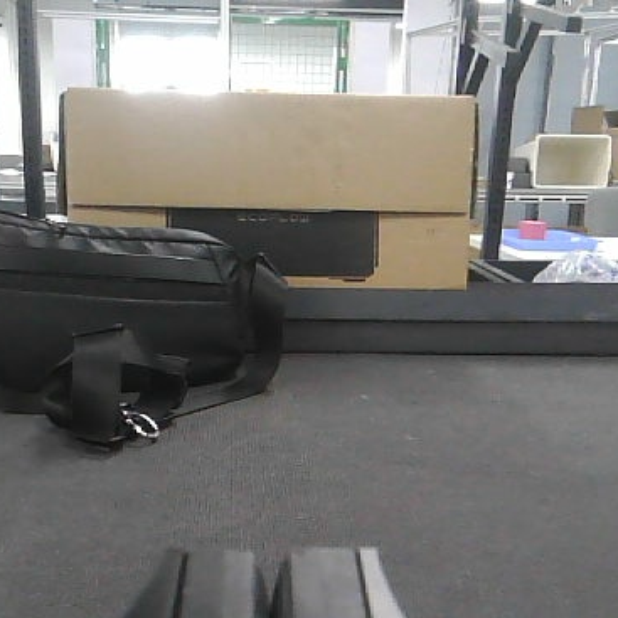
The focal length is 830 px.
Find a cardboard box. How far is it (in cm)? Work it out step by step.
Pixel: (347, 186)
Endpoints: (66, 185), (468, 193)
Size in pixels = √((468 − 66)² + (193 − 185)²) = 402 px
Physical size ≈ 43.8 cm
Distance from the camera = focal length × physical size / size in pixels = 830 × 43.8 / 402 = 90.4 cm
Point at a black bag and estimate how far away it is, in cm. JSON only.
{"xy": [111, 344], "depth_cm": 66.4}
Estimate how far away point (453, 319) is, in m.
0.923
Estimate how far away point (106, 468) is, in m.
0.611
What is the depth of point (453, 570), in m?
0.472
